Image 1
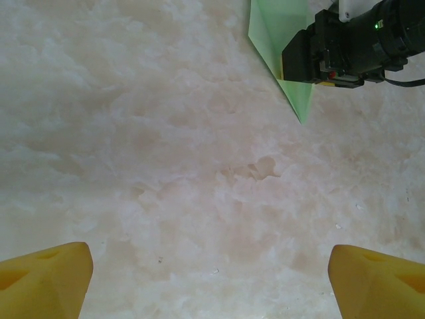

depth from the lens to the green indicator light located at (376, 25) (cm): 23.8
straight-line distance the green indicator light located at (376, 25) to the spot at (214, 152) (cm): 19.5
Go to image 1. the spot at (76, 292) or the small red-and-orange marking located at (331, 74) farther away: small red-and-orange marking located at (331, 74)
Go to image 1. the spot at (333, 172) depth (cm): 35.6
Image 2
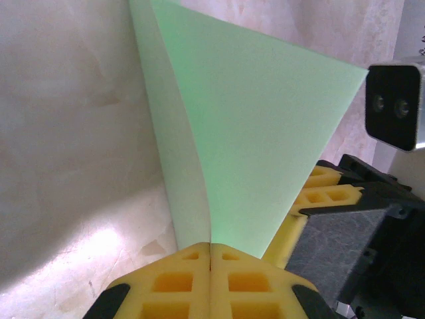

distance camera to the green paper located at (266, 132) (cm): 9.9
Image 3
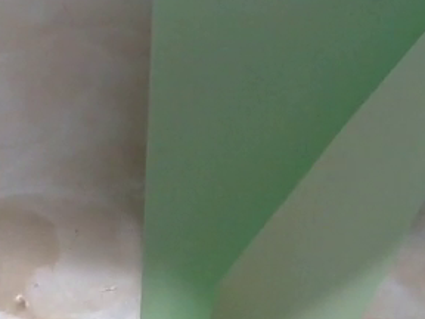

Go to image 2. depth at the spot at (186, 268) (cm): 7.3
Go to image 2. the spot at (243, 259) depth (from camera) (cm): 7.8
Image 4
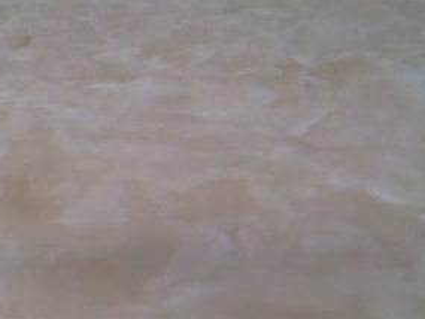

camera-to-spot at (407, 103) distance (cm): 30.9
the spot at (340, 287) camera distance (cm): 21.7
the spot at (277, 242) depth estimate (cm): 23.4
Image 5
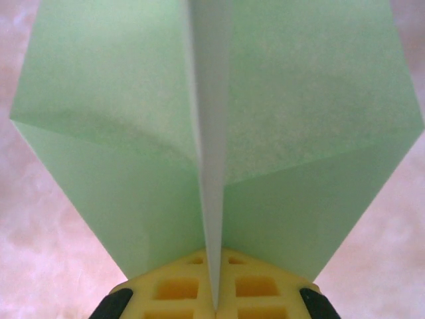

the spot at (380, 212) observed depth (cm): 16.4
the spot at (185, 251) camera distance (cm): 8.4
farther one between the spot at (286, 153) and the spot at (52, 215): spot at (52, 215)
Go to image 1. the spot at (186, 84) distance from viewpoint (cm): 29.9
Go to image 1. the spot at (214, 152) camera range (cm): 29.1
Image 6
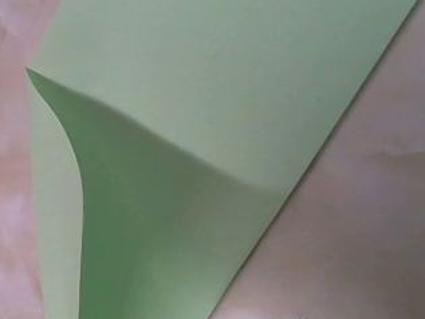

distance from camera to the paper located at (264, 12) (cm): 13.6
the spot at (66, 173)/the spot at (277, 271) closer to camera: spot at (277, 271)
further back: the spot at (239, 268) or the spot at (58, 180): spot at (58, 180)
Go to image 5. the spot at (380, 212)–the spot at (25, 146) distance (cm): 26.7
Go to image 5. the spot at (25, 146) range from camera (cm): 21.1
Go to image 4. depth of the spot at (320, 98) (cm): 31.0
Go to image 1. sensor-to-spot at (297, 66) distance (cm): 30.6
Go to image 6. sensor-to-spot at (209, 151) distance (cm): 14.1
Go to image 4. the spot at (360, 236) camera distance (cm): 23.8
